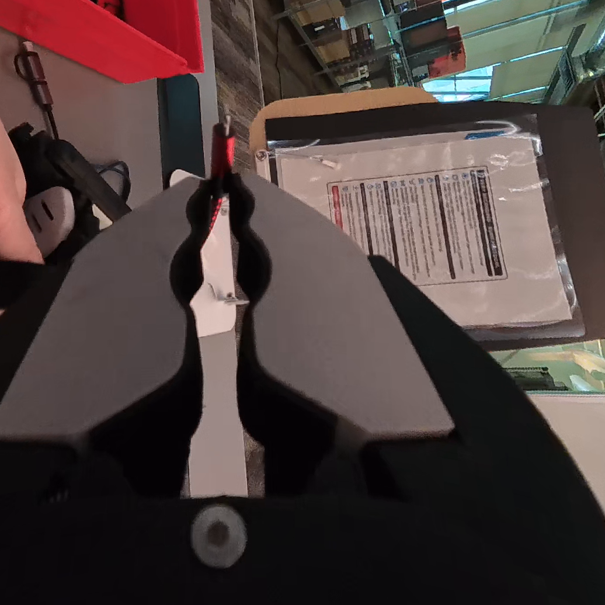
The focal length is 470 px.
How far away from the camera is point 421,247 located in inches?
21.84

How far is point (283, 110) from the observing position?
544 mm

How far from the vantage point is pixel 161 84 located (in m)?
0.571

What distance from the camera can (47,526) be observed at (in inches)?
2.09

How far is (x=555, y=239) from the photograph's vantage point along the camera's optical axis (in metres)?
0.554

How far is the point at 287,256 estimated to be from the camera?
0.318 ft

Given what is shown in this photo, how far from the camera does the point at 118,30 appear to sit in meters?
0.355

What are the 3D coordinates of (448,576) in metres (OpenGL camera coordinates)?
(0.013, -0.025, -0.057)

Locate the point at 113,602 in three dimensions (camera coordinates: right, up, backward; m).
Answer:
(-0.019, -0.028, -0.050)

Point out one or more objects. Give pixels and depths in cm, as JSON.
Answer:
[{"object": "red bin", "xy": [41, 5], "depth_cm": 30.1}]

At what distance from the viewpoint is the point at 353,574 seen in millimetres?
55
